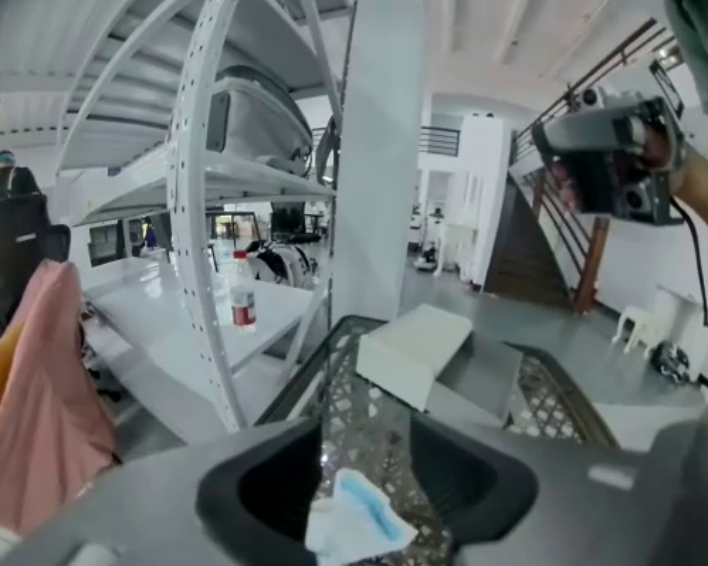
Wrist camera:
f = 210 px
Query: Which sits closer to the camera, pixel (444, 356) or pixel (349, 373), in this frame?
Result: pixel (444, 356)
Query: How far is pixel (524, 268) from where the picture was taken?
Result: 268.4 centimetres
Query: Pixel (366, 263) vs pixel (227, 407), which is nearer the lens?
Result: pixel (227, 407)
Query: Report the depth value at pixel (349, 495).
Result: 17.1 centimetres
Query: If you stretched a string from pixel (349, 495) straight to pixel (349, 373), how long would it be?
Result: 25.5 centimetres
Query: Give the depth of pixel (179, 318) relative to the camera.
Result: 58.9 centimetres
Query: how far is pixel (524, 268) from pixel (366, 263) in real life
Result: 317.8 centimetres
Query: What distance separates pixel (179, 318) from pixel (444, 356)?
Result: 78.2 centimetres
